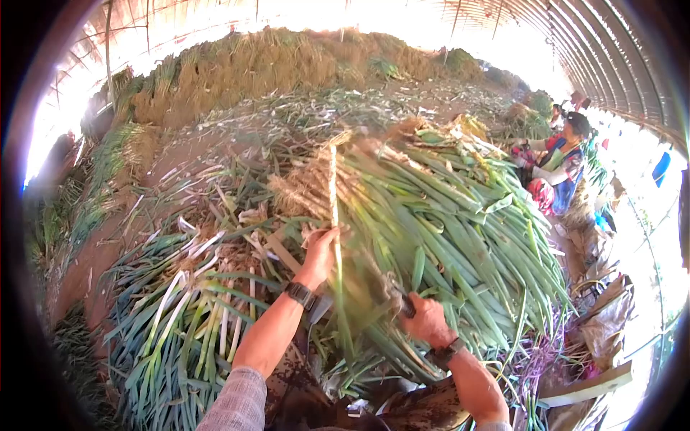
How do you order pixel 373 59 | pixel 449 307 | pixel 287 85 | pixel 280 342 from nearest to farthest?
pixel 280 342, pixel 449 307, pixel 287 85, pixel 373 59

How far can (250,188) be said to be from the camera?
3.942 feet

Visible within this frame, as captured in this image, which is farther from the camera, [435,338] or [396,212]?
[396,212]

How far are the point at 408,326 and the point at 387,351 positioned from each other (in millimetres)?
169

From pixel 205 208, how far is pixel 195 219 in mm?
92

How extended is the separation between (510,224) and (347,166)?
0.602 meters

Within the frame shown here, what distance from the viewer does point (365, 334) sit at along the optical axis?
554mm

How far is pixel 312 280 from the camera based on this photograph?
43.7 cm

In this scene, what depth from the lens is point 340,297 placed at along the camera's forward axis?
0.530m

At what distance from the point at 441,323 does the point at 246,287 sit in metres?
0.741

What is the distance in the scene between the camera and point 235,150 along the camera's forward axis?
147.0 cm

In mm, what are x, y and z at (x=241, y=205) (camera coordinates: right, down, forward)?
(-722, -83, 1202)

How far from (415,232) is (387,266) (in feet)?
0.400

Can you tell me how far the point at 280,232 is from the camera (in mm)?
782

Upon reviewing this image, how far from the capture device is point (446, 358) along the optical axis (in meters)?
0.359

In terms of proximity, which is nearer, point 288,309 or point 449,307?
point 288,309

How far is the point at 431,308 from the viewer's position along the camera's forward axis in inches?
17.14

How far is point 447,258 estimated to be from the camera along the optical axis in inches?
21.11

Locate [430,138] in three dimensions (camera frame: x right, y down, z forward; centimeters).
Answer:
(31.7, -36.7, 91.7)

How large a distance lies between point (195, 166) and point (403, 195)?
157.9 centimetres

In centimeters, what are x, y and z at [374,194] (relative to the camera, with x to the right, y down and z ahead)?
(4.3, -7.7, 69.4)

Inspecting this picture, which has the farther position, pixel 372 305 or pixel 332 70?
pixel 332 70

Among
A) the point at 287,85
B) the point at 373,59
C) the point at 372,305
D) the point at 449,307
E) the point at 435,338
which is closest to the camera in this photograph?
the point at 435,338
